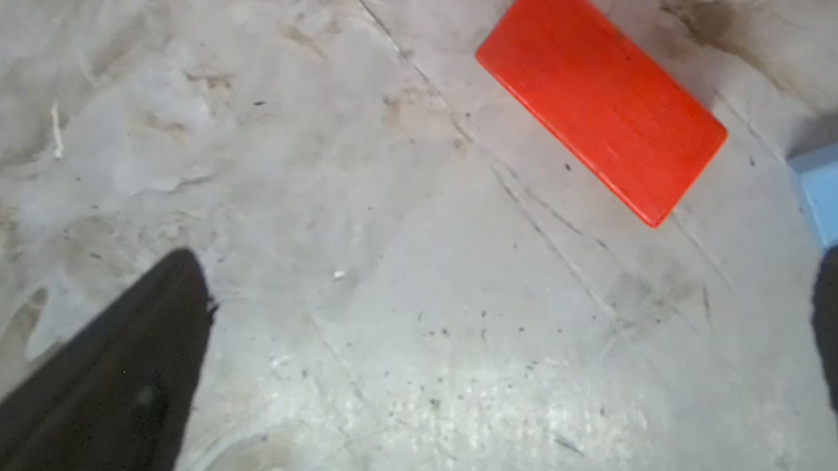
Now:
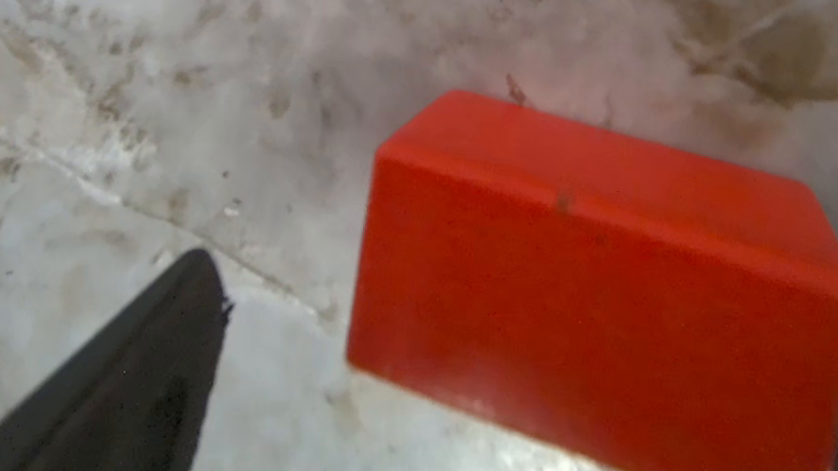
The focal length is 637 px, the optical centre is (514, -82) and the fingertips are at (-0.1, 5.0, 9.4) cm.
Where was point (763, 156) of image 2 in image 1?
[679, 65]
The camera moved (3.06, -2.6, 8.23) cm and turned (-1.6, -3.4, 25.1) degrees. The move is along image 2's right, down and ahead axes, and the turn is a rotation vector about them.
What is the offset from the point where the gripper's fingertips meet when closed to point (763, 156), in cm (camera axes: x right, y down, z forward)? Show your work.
In image 1: (679, 65)
Lens distortion: small
With the camera's turn undone = (679, 65) rotated by (1.6, 3.4, -25.1) degrees = (762, -44)
Shift in y = -44 − 156 = -200 px
Pixels from centre = -44 − (-82) = 38 px
Depth = (focal length × move down − pixels from centre × move ahead) ÷ shift = (637 × (-2.6) − 38 × 8.23) ÷ (-200) = (-1656.2 − 312.74) ÷ (-200) = -1968.94 ÷ (-200) = 9.8 cm
Right of the camera ≈ 3.9 cm
Down from the camera ≈ 3.4 cm
From the fingertips = (right, down, depth) − fingertips = (3.9, 3.4, 9.8) − (-0.1, 5.0, 9.4) = (4.0, -1.6, 0.4) cm
Is that point where the fingertips would close? maybe
